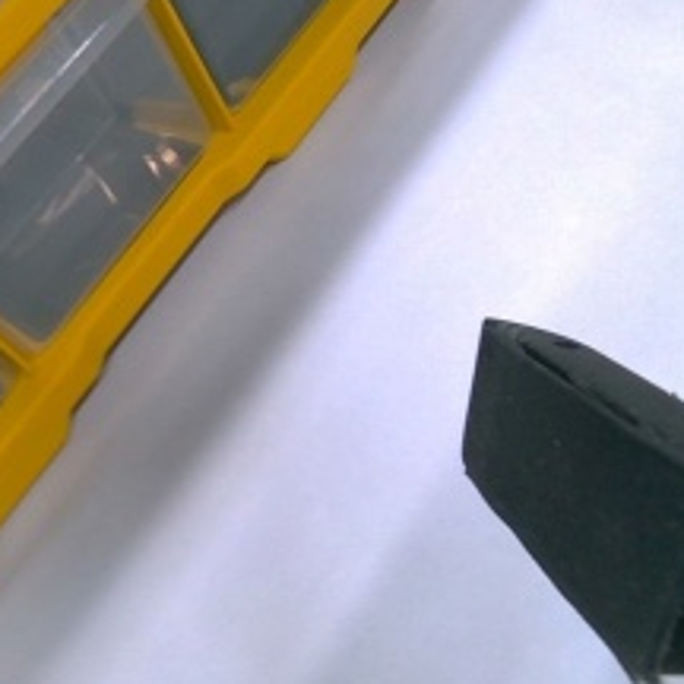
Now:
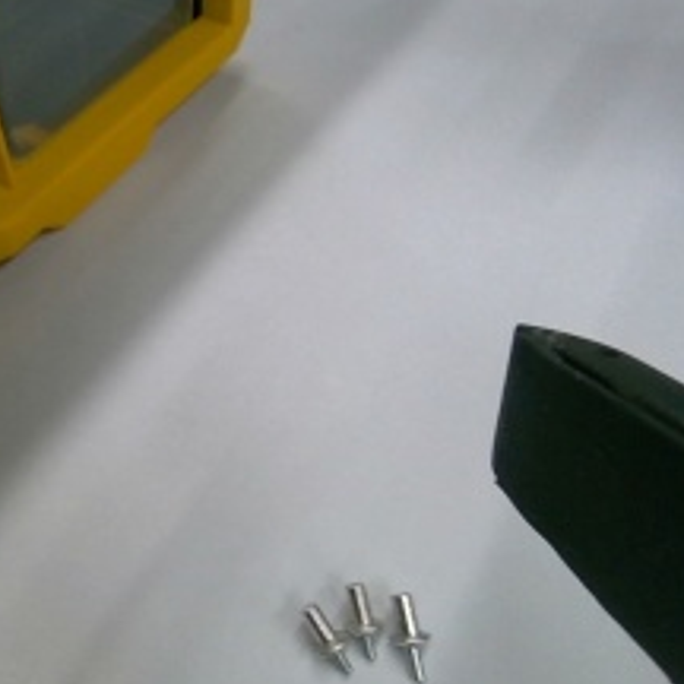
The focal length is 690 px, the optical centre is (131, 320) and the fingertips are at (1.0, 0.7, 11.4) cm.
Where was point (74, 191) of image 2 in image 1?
[289, 121]
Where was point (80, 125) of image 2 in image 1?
[284, 64]
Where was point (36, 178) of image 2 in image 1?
[252, 117]
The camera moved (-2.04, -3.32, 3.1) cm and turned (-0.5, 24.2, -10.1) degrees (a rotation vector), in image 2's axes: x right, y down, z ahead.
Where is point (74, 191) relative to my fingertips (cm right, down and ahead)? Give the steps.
In image 1: (289, 121)
Lens distortion: small
Corrected for the turn = (289, 121) rotated by (0.5, -24.2, 10.1) degrees = (28, 122)
Parallax in y = 122 - 191 = -69 px
Pixels from centre = 122 - 320 = -198 px
Depth = (focal length · move down - pixels from centre · move ahead) / parallax = (690 · (-3.32) - (-198) · 3.1) / (-69) = (-2290.8 - (-613.8)) / (-69) = -1677 / (-69) = 24.3 cm
Right of the camera = (x - centre x) · depth / focal length = (74 - 131) · 24.3 / 690 = -2.0 cm
Down from the camera = (y - centre y) · depth / focal length = (191 - 320) · 24.3 / 690 = -4.5 cm
From the fingertips = (right, down, depth) - fingertips = (-2.0, -4.5, 24.3) - (1.0, 0.7, 11.4) = (-3.0, -5.2, 12.9) cm
Would closing now pinch that exact spot? no
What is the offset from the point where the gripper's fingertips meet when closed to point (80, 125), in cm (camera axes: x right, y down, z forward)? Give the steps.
In image 1: (284, 64)
Lens distortion: small
Corrected for the turn = (284, 64) rotated by (0.5, -24.2, 10.1) degrees = (33, 66)
Parallax in y = 66 - 125 = -59 px
Pixels from centre = 66 - 320 = -254 px
Depth = (focal length · move down - pixels from centre · move ahead) / parallax = (690 · (-3.32) - (-254) · 3.1) / (-59) = (-2290.8 - (-787.4)) / (-59) = -1503.4 / (-59) = 25.5 cm
Right of the camera = (x - centre x) · depth / focal length = (80 - 131) · 25.5 / 690 = -1.9 cm
Down from the camera = (y - centre y) · depth / focal length = (125 - 320) · 25.5 / 690 = -7.2 cm
From the fingertips = (right, down, depth) - fingertips = (-1.9, -7.2, 25.5) - (1.0, 0.7, 11.4) = (-2.9, -7.9, 14.1) cm
Would closing now pinch that exact spot? no
